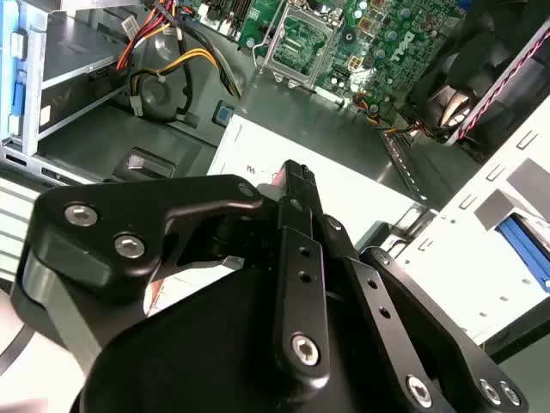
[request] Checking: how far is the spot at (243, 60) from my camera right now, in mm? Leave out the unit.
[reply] 319
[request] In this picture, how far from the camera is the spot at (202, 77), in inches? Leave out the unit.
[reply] 13.0
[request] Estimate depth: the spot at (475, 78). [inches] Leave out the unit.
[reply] 8.0
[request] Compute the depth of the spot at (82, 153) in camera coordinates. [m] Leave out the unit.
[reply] 0.269
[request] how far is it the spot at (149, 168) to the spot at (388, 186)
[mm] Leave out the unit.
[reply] 157
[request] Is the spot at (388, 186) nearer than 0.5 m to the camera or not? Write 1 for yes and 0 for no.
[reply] 1
